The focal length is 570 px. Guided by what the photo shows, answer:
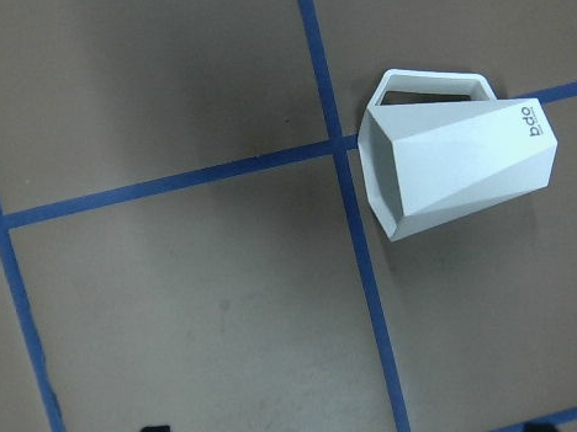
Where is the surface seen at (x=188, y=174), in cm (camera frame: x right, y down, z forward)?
(-6.9, -2.9, 39.4)

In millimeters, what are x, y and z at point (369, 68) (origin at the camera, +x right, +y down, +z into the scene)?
(56, -103, 397)

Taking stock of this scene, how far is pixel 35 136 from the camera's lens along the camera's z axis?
38.7 cm

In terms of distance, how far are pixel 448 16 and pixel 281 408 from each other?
30.3 centimetres

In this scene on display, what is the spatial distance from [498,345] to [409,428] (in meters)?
0.091

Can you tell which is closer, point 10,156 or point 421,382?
point 10,156

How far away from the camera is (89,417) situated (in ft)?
1.320

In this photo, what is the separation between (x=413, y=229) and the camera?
357 millimetres

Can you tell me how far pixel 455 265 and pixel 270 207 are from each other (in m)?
0.141

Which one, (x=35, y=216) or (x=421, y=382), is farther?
(x=421, y=382)

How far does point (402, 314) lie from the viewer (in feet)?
1.352

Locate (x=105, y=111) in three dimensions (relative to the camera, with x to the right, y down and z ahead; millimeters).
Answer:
(-123, -70, 388)

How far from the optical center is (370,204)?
15.71 inches

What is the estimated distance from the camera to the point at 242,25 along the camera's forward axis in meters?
0.389

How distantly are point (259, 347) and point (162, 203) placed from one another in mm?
123

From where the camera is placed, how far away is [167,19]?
1.268 feet

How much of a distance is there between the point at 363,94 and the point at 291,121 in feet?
0.176

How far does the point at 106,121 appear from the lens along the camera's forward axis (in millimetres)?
389

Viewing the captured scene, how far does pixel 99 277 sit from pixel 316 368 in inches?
6.51

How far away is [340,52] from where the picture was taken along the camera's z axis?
0.395m
